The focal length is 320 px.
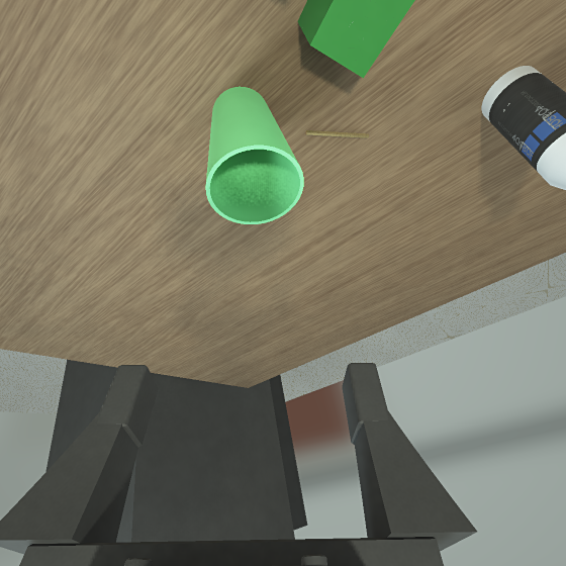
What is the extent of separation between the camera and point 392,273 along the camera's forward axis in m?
0.60

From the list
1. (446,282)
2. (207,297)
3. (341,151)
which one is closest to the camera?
(341,151)

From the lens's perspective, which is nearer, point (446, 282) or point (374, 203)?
point (374, 203)

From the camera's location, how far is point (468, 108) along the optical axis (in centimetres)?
34.2

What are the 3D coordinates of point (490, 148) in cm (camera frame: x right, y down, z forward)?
(25.3, -16.4, 39.3)

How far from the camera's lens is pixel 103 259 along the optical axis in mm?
430

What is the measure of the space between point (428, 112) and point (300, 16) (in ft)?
0.55

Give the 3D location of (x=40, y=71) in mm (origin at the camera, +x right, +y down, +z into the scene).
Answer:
(-186, -163, 248)

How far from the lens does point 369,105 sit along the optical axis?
319 mm

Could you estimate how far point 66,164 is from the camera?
312mm

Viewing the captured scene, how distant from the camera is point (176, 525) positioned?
784 mm

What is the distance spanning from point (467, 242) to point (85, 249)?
0.59 meters

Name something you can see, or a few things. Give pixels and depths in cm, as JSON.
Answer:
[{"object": "cup", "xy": [251, 172], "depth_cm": 30.3}, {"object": "bottle", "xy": [531, 119], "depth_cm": 29.0}]

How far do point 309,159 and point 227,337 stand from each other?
0.45 metres

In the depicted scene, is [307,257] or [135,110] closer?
[135,110]

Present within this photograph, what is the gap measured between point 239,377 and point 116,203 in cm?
68.1

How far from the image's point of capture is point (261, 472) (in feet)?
3.54

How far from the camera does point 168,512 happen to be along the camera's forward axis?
2.566 ft
